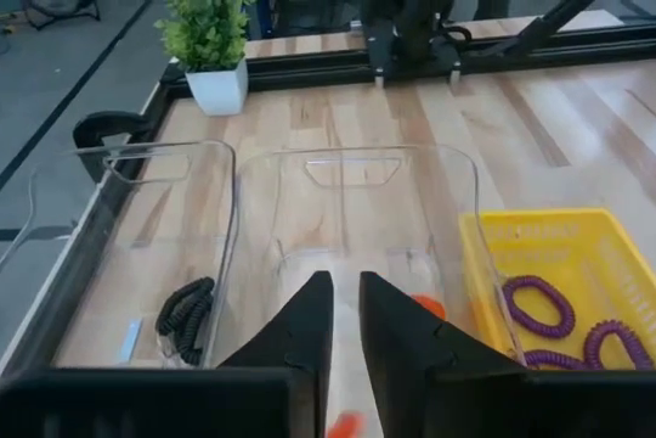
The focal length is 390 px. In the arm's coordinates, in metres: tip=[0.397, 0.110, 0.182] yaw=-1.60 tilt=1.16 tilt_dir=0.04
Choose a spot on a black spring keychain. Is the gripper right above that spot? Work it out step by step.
Black spring keychain: at (185, 309)
Spot straight below the gripper: below the image
Gap right in the image ≈ -0.141 m
Gap up in the image ≈ 0.115 m
Image right, in the arm's axes = (cos(yaw), sin(yaw)) = (cos(-1.60), sin(-1.60)) = (-0.029, -1.000)
Image up, in the arm's axes = (-sin(yaw), cos(yaw)) = (1.000, -0.029)
Move = gap right × image right + gap up × image up = -0.141 × (-0.029, -1.000) + 0.115 × (1.000, -0.029) = (0.119, 0.138) m
Goal = tip + move = (0.397, 0.110) + (0.119, 0.138) = (0.516, 0.248) m
Length of the move = √(0.119² + 0.138²) = 0.182 m
Lined up (within 0.02 m)? 0.182 ≥ 0.02, so no
